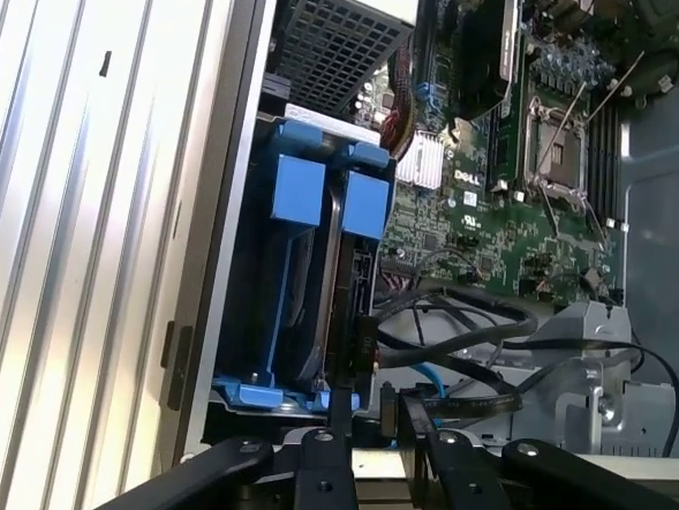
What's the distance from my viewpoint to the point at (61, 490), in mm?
274
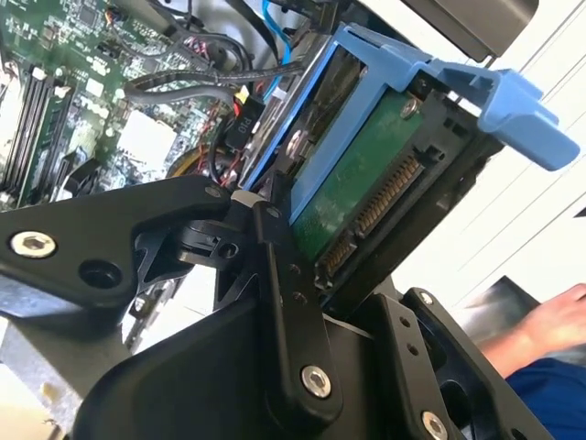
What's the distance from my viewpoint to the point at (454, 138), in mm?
86
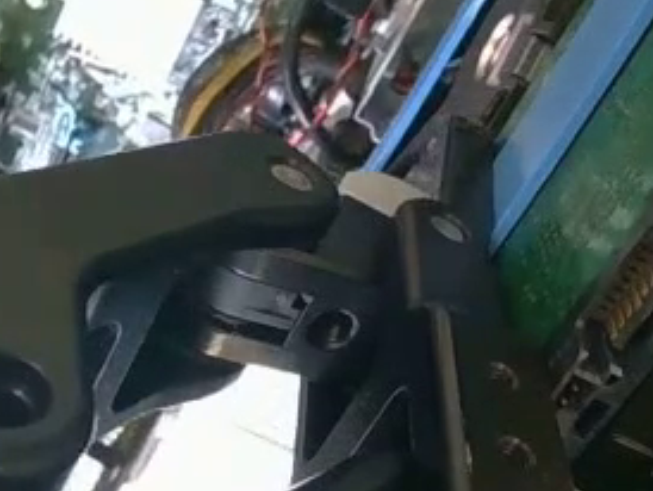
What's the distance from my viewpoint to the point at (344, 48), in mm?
327
